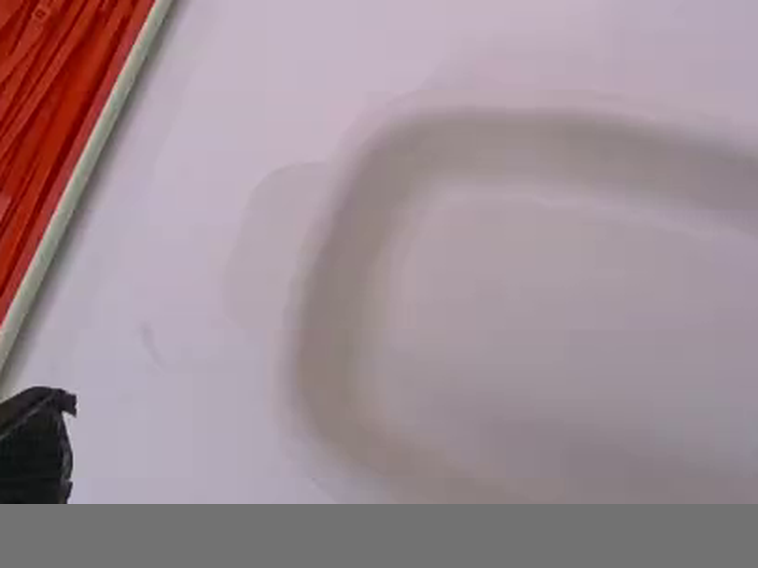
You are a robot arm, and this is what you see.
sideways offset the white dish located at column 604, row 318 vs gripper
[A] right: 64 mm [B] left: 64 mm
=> [A]
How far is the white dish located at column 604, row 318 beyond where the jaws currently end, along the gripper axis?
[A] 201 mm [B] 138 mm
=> [B]
